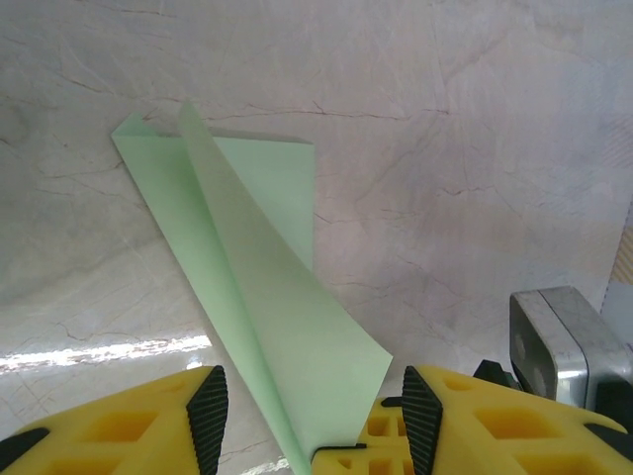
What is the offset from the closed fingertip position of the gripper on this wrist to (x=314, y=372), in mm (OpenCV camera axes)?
(0, 16, 55)

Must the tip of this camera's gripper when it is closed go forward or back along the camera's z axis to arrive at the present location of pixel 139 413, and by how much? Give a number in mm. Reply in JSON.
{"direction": "back", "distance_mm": 23}

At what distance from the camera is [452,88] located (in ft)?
0.747

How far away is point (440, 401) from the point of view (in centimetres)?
7.0

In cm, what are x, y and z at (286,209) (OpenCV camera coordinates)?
(-1.1, -1.3, 17.1)

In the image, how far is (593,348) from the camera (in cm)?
12.0

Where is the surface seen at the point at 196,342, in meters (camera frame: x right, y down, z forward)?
(-0.046, 0.042, 0.157)

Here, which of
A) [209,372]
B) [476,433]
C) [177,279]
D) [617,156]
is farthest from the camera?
[617,156]

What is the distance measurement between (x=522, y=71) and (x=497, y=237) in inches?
4.83

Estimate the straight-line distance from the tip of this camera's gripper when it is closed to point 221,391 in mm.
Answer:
22

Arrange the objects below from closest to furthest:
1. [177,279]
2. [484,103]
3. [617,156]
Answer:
[177,279], [484,103], [617,156]

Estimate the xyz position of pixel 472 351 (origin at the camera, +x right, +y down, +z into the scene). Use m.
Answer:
(0.133, 0.093, 0.319)

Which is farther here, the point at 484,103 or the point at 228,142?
the point at 484,103

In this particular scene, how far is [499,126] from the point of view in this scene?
271 millimetres

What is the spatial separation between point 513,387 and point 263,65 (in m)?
0.183

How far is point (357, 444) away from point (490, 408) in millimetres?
112

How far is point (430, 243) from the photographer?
24.7 cm

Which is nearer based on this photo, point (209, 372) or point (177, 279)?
point (209, 372)

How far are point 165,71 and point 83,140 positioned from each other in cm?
3.5

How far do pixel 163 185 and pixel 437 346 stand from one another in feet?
0.742

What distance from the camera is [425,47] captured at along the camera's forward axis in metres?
0.206

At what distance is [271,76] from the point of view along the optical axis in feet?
0.502

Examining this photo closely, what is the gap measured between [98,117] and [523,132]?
0.958 ft

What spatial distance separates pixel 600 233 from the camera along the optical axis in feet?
1.573

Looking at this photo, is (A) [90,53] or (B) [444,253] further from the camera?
(B) [444,253]

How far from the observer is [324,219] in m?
0.187

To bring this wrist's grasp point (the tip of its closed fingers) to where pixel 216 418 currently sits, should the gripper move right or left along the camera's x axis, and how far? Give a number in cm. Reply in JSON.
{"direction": "left", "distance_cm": 2.2}
